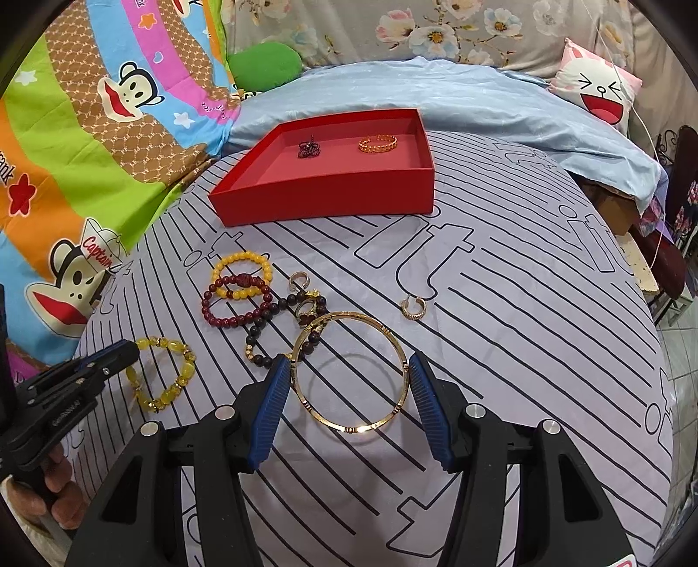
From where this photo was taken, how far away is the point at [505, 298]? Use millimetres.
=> Roughly 181 millimetres
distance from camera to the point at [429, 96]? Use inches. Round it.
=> Roughly 18 inches
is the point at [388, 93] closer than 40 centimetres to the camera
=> No
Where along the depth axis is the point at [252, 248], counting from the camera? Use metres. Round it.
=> Roughly 0.26 metres
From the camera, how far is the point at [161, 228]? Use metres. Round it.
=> Roughly 0.34 metres
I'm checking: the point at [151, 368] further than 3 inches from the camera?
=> Yes
